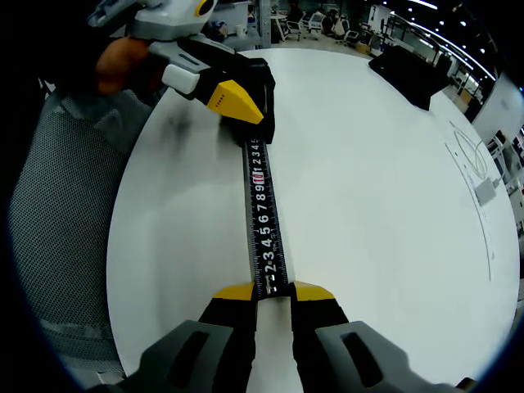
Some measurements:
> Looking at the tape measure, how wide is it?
2.4 cm
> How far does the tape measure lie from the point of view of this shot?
12.6 cm
